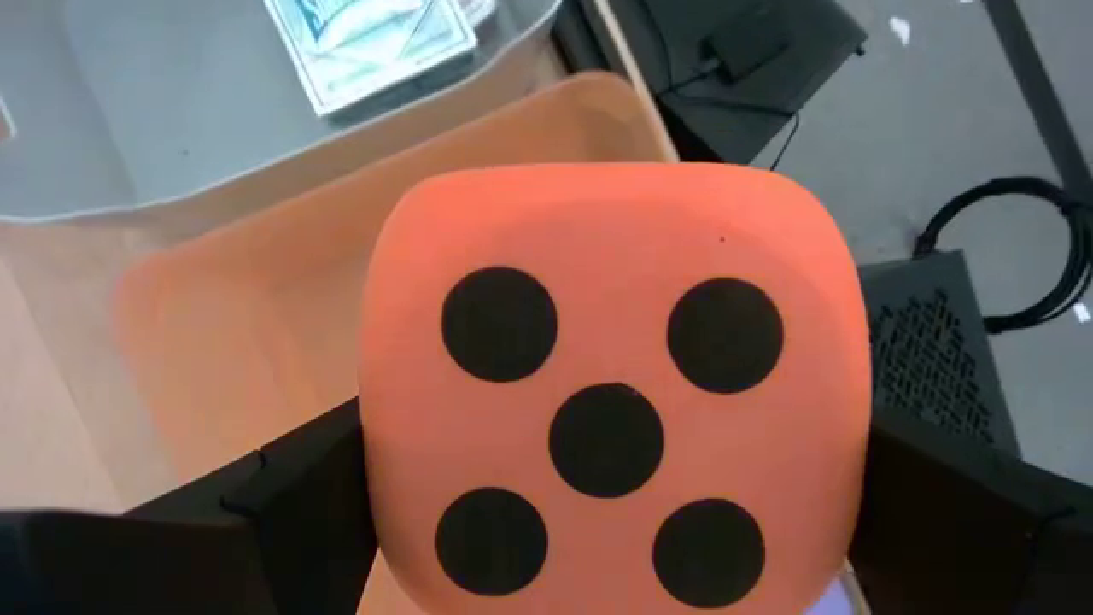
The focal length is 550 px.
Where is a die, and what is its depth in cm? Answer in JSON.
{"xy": [612, 332], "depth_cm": 7.6}
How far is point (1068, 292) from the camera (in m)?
0.906
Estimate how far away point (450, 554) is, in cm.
7.9
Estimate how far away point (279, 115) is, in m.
0.236
